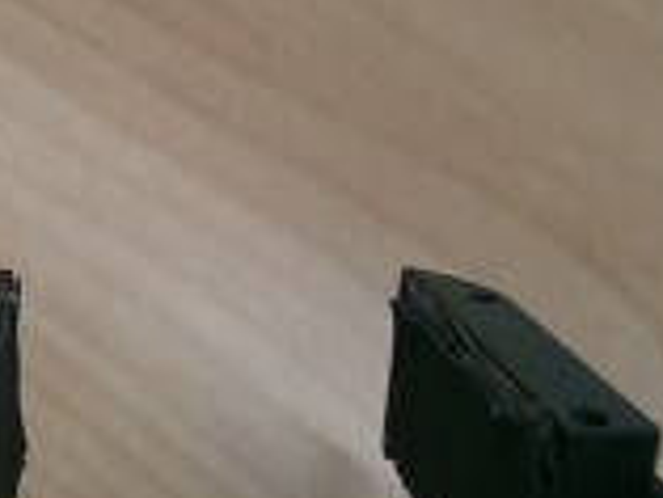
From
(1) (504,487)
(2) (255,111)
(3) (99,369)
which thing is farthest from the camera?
(2) (255,111)

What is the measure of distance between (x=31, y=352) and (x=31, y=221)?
0.024m

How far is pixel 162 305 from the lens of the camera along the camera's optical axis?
150 mm

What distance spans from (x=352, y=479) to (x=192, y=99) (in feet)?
0.237

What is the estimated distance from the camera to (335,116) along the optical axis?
0.166m

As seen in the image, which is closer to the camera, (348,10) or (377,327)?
(377,327)

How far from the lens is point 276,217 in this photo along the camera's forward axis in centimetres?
15.7

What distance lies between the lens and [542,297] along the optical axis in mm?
155

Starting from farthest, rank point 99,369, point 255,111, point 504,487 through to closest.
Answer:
point 255,111 > point 99,369 > point 504,487

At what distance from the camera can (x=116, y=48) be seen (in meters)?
0.169

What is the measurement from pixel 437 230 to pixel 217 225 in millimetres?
36

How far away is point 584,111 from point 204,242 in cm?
6.8

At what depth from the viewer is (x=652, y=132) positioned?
0.553ft

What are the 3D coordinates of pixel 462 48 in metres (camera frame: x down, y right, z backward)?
(-0.035, 0.022, -0.173)

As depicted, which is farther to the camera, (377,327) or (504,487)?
(377,327)

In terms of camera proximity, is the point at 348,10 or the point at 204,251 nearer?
the point at 204,251

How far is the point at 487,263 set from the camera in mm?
157

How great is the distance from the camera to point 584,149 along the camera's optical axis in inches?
6.55

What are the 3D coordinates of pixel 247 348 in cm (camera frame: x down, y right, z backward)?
(1.6, -1.4, -14.8)

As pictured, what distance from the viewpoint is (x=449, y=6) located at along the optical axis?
177 millimetres

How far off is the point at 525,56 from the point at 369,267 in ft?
0.161

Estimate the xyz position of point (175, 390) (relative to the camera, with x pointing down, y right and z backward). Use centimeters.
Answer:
(2.3, -2.5, -14.4)
